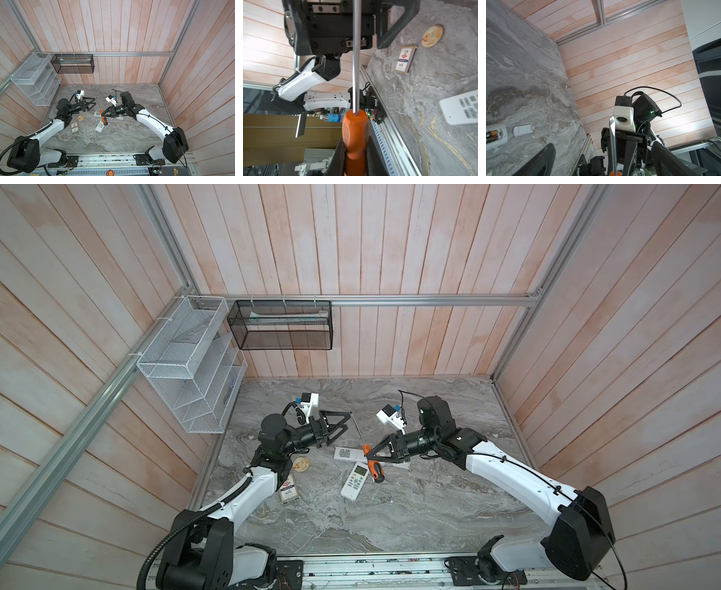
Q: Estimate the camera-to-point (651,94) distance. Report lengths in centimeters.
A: Around 77.2cm.
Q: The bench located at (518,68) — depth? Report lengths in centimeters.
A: Around 35.2cm.
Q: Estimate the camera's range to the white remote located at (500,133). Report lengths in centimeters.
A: Around 22.8cm.
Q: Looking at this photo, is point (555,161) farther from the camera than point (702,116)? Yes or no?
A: No.
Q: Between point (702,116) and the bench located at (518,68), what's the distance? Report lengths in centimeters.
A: Around 115.0cm.
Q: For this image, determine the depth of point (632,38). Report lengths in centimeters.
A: Around 75.8cm.
